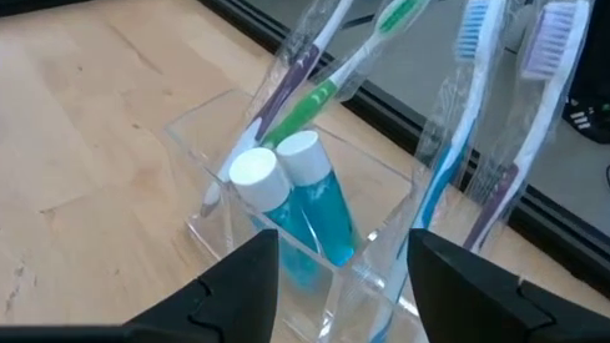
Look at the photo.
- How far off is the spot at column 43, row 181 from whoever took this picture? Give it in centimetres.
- Approximately 28.2 centimetres.
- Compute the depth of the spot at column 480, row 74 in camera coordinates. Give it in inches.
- Maybe 6.8 inches.
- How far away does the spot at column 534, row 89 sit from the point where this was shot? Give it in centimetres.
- 16.8 centimetres, roughly.
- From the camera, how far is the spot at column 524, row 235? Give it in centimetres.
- I'd estimate 28.3 centimetres.
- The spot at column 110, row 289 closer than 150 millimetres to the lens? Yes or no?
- no
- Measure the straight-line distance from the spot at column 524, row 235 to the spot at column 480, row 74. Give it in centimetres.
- That's roughly 16.0 centimetres.
